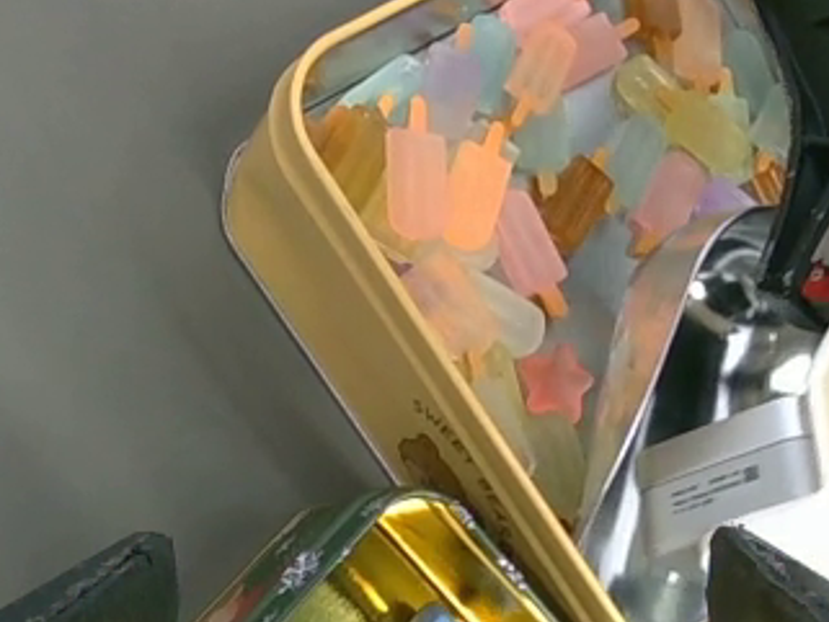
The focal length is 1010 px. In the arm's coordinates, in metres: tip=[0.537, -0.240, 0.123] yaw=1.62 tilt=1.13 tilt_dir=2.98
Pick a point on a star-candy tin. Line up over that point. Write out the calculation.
Star-candy tin: pixel (287, 558)
Spot straight below the gripper: (344, 577)
Gap right in the image ≈ -0.005 m
Gap up in the image ≈ 0.005 m
Image right, in the arm's axes = (cos(yaw), sin(yaw)) = (cos(1.62), sin(1.62)) = (-0.049, 0.999)
Image up, in the arm's axes = (-sin(yaw), cos(yaw)) = (-0.999, -0.049)
Move = gap right * image right + gap up * image up = -0.005 * (-0.049, 0.999) + 0.005 * (-0.999, -0.049) = (-0.005, -0.005) m
Target = tip + move = (0.537, -0.240) + (-0.005, -0.005) = (0.532, -0.245) m
Length of the move = sqrt((-0.005)^2 + (-0.005)^2) = 0.007 m
Lined up before moving (within 0.02 m)? 0.007 < 0.02, so yes
